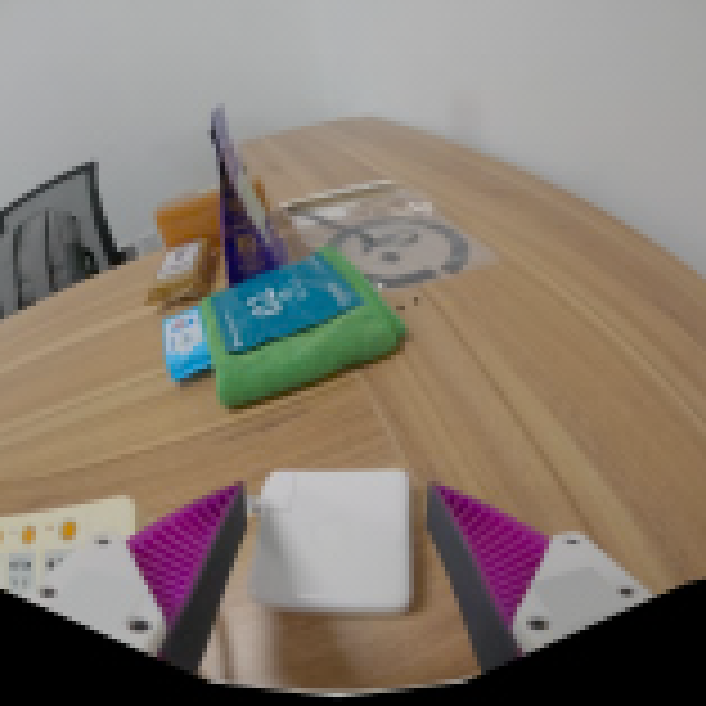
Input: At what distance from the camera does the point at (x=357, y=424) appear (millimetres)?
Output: The depth is 264 mm.
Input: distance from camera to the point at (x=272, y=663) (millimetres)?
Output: The point at (x=272, y=663) sits about 150 mm away.
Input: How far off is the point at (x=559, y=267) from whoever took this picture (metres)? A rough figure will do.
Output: I'd say 0.37 m.
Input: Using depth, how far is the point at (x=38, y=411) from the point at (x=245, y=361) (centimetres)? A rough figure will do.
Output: Around 25 cm.
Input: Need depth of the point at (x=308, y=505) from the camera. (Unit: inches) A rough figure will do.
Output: Somewhere near 8 in.
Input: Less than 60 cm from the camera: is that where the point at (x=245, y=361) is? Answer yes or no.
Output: Yes.
